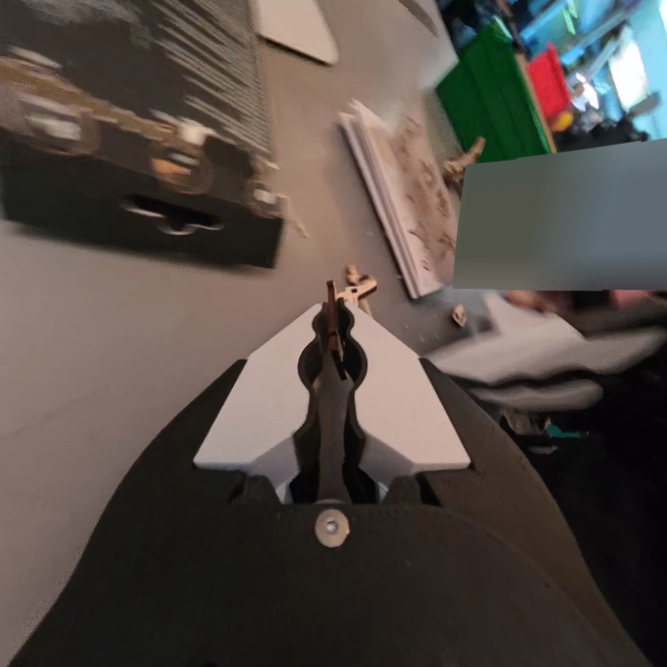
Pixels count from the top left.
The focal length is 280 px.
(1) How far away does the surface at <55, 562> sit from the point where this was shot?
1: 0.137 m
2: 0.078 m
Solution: 2
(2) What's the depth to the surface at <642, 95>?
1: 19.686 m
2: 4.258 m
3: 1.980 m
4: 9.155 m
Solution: 2
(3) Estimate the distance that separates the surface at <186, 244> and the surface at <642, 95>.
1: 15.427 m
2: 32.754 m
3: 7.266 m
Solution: 3
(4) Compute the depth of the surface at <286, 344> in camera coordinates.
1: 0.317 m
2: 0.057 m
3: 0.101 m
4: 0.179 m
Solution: 3
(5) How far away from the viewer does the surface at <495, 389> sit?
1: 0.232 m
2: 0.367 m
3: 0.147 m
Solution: 3
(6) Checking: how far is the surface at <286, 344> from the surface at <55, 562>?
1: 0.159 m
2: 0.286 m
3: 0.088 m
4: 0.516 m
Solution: 3
